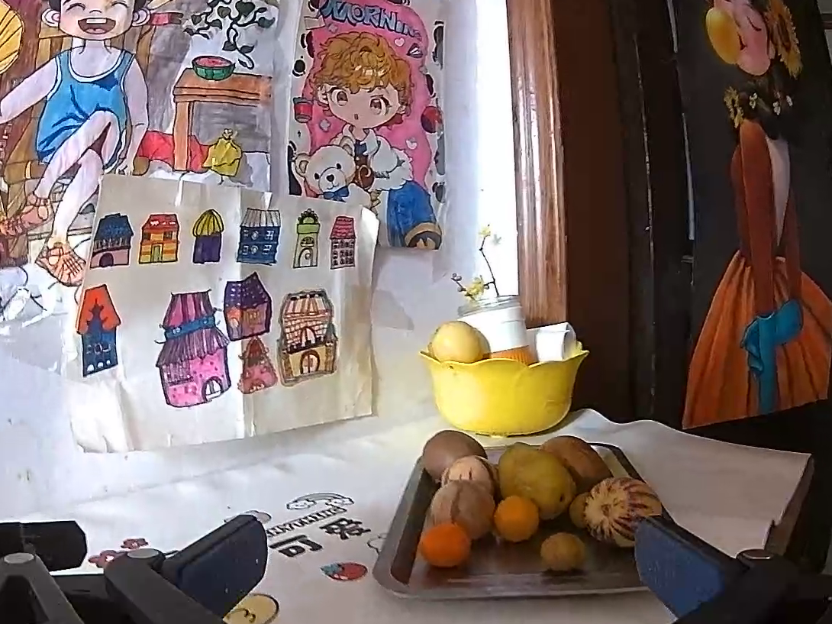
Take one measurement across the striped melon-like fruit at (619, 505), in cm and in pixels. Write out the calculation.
Physical span ≈ 5.1 cm
Opposite edges: (592, 536), (642, 480)
Span in the image = √((642 - 592)² + (536 - 480)²) = 75 px
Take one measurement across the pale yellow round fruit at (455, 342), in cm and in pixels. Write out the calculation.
Physical span ≈ 6.2 cm
Opposite edges: (430, 342), (485, 342)
Span in the image = 485 - 430 = 55 px
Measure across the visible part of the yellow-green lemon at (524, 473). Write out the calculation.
Physical span ≈ 6.7 cm
Opposite edges: (499, 458), (571, 500)
Span in the image = √((571 - 499)² + (500 - 458)²) = 83 px
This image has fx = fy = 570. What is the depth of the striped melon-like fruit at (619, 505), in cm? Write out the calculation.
Distance from the camera = focal length · physical span / span in the image = 570 · 5.1 / 75 = 38.8 cm
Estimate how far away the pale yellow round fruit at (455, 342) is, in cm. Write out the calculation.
Distance from the camera = focal length · physical span / span in the image = 570 · 6.2 / 55 = 64.3 cm
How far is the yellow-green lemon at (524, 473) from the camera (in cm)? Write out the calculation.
Distance from the camera = focal length · physical span / span in the image = 570 · 6.7 / 83 = 46.0 cm
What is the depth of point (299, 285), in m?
0.61
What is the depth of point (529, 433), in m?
0.67
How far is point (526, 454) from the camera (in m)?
0.44
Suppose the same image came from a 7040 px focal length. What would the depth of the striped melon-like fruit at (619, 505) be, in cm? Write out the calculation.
Distance from the camera = focal length · physical span / span in the image = 7040 · 5.1 / 75 = 478.7 cm
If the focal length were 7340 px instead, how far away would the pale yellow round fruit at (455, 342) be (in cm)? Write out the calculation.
Distance from the camera = focal length · physical span / span in the image = 7340 · 6.2 / 55 = 827.4 cm
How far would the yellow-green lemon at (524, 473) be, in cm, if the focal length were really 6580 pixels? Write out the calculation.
Distance from the camera = focal length · physical span / span in the image = 6580 · 6.7 / 83 = 531.2 cm
